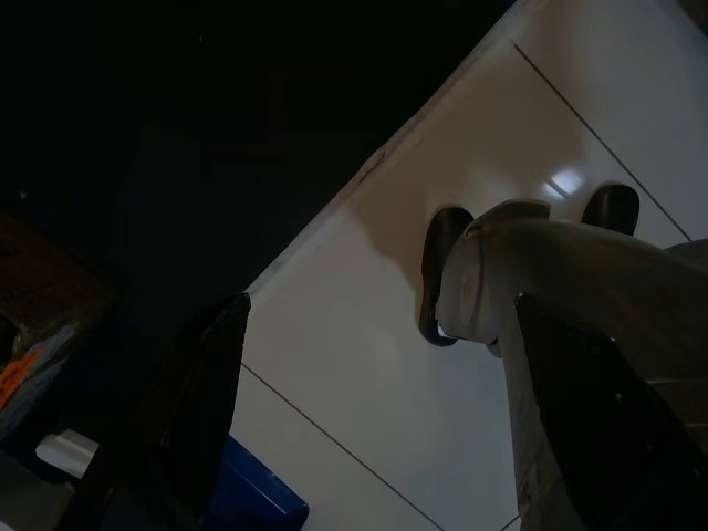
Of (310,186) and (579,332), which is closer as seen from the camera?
(579,332)

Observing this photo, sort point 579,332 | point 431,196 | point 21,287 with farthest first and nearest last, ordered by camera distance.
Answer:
point 431,196 > point 21,287 > point 579,332

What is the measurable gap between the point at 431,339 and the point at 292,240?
252 millimetres

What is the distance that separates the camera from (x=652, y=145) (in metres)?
0.622

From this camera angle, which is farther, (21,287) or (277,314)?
(277,314)

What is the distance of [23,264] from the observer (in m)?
0.540

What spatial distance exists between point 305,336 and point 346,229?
6.80 inches

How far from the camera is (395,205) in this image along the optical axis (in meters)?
0.635

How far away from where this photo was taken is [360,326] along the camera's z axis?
2.207 ft

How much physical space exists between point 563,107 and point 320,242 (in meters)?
0.383

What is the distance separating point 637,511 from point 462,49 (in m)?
0.622

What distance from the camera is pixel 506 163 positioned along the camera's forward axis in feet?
2.052

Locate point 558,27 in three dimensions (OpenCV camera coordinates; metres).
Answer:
(0.264, -0.315, 0.594)

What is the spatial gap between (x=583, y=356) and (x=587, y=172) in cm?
62.8

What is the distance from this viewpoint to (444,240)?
62.1cm

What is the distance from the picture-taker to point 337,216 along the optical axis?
637 millimetres

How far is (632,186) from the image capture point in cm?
63.1

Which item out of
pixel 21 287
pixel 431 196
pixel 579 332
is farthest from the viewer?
pixel 431 196

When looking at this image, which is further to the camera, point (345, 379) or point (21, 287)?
point (345, 379)

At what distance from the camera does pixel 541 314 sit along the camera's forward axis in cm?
10.2

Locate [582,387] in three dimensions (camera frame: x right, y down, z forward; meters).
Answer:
(0.043, 0.024, 0.086)

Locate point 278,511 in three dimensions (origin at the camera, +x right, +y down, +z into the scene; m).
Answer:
(-0.133, 0.407, 0.738)

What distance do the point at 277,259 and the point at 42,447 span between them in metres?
0.404
